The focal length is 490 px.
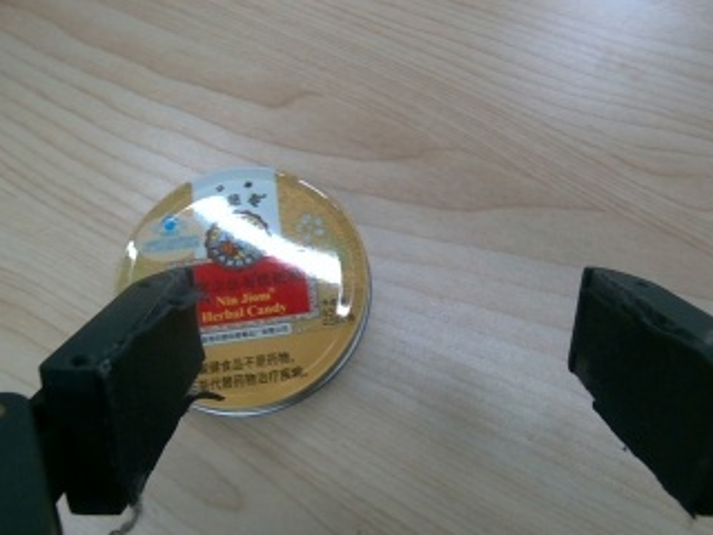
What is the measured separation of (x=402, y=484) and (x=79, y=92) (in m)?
0.177

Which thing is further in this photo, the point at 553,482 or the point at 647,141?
the point at 647,141

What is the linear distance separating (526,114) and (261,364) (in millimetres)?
128

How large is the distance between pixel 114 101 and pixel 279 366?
0.409 feet

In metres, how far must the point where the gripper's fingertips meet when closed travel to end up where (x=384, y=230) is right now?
0.051

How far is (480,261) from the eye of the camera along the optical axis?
15.6 centimetres

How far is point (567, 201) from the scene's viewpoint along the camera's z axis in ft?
0.535

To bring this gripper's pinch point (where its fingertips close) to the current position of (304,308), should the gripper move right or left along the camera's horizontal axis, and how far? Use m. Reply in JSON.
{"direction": "left", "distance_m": 0.020}

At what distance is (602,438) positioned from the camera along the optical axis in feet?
0.454

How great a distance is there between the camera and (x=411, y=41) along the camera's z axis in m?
0.186

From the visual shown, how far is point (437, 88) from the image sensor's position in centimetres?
17.8

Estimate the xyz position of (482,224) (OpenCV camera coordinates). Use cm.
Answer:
(4.1, -1.4, 16.0)

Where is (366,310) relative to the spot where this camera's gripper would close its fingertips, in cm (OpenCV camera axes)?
(-0.4, 0.5, 1.5)

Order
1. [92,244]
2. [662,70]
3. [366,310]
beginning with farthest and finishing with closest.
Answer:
[662,70], [92,244], [366,310]

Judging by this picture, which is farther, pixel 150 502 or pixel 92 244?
pixel 92 244

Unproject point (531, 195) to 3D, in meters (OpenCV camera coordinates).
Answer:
(0.059, -0.024, 0.164)

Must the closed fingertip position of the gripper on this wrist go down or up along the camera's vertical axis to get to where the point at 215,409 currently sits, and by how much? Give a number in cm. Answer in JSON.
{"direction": "down", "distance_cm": 2.8}

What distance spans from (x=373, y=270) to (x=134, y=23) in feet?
0.458

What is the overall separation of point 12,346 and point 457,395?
137 millimetres

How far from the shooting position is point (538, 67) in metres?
0.181

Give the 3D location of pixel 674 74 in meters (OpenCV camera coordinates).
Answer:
(0.118, -0.072, 0.180)

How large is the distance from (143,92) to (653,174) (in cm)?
18.4

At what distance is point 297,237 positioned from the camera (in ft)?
0.438

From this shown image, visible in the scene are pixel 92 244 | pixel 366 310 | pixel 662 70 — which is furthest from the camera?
pixel 662 70

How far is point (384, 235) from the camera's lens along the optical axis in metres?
0.159

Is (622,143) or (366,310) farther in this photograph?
(622,143)

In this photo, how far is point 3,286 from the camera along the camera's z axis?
154mm
